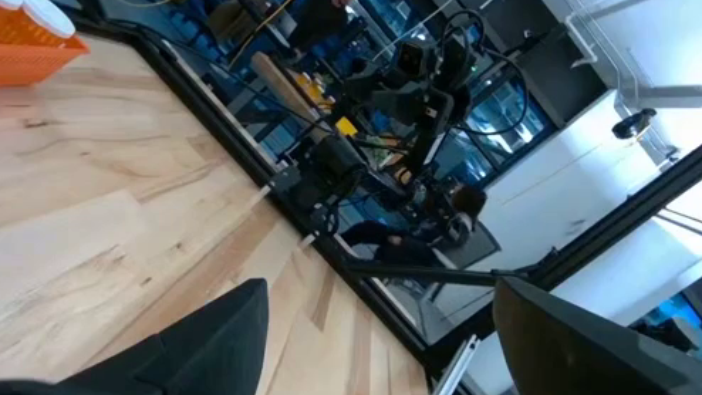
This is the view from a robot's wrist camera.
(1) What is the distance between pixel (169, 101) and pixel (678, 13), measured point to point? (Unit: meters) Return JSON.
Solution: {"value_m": 3.60}
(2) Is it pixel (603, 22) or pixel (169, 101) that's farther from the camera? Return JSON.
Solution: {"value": "pixel (603, 22)"}
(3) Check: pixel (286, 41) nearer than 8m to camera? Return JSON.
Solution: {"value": true}
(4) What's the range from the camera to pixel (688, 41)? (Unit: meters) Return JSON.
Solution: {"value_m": 3.18}
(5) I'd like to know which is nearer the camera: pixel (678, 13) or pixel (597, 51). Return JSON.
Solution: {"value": "pixel (678, 13)"}
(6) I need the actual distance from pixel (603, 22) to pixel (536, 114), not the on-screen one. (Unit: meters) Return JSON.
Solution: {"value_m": 0.82}
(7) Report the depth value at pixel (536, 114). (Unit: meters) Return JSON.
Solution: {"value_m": 3.92}
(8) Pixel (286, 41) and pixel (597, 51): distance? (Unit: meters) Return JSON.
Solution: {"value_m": 2.50}
